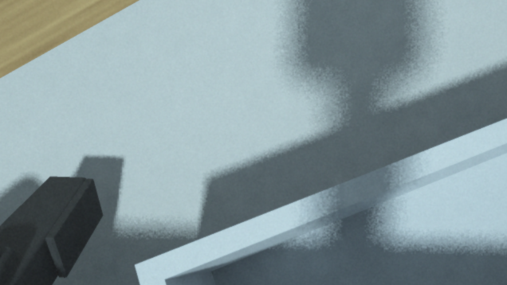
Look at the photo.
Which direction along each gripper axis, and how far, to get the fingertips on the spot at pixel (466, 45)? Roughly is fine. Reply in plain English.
Travel 3 cm right, 2 cm up and 4 cm forward.
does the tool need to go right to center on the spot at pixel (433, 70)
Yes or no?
Yes.
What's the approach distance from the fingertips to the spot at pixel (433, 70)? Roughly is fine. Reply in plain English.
About 3 cm along the axis.
